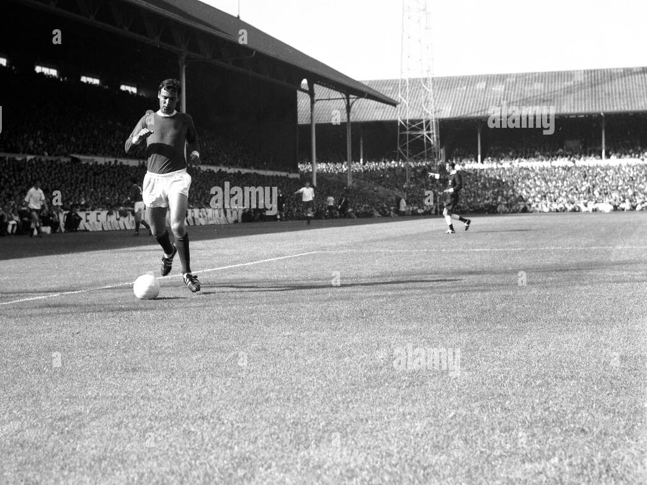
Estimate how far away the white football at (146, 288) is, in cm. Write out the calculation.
Opposite edges: (132, 287), (159, 287)
True size ~ 26.2 cm
Apparent size = 159 - 132 = 27 px
Focal length ~ 890 px
Depth = focal length * true size / apparent size = 890 * 26.2 / 27 = 863.6 cm
